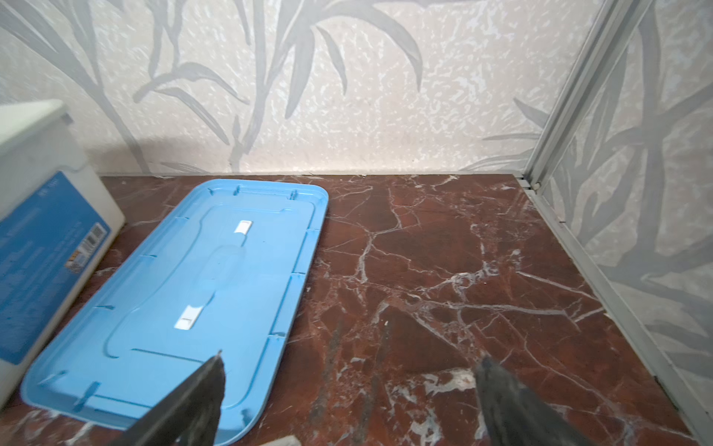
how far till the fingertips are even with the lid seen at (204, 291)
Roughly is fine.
Approx. 7 in
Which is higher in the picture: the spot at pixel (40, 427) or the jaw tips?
The jaw tips
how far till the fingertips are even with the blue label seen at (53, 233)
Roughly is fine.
Approx. 8 in
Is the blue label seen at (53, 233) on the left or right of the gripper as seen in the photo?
Left
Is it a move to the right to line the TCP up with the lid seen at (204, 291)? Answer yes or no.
No
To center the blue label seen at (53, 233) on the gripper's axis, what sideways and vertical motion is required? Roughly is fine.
Left 13 in, down 2 in
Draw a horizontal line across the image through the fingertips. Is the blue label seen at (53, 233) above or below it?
Above
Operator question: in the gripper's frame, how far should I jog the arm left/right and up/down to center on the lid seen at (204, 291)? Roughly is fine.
Left 7 in, down 5 in
